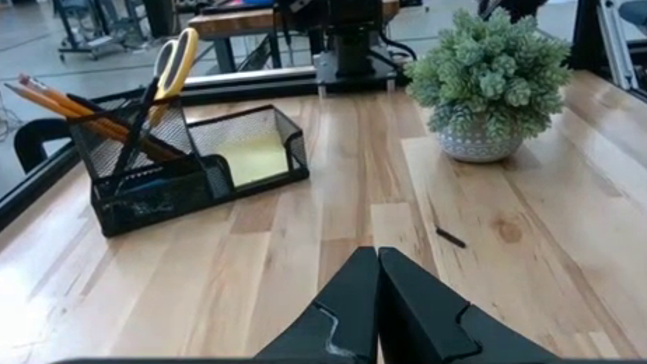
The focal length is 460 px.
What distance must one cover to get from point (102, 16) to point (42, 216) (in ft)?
18.048

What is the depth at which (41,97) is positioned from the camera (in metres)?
0.406

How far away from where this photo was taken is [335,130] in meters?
0.587

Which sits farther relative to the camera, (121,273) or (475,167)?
(475,167)

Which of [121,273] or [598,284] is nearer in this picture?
[598,284]

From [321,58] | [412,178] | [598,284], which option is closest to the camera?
[598,284]

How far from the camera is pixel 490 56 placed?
0.392 meters

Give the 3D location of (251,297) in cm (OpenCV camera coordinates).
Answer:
(-5.1, 8.3, 32.7)

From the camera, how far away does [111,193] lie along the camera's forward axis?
0.426 meters

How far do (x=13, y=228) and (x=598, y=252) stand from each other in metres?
0.526

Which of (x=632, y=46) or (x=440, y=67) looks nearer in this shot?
(x=440, y=67)

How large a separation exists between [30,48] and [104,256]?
19.516 feet

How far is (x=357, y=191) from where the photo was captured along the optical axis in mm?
445

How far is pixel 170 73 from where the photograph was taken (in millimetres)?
447

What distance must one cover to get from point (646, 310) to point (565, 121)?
31.6cm

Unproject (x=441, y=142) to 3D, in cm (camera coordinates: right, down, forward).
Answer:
(12.2, -4.1, 46.2)

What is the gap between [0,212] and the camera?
1.532ft

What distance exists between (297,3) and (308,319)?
58.6cm

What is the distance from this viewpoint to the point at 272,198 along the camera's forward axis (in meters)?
0.451

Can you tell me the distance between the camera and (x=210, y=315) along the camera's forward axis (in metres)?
0.316

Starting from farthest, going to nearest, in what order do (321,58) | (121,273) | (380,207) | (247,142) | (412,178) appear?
1. (321,58)
2. (247,142)
3. (412,178)
4. (380,207)
5. (121,273)

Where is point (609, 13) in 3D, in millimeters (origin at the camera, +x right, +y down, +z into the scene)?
(408, -240, 627)

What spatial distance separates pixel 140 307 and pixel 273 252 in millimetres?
106
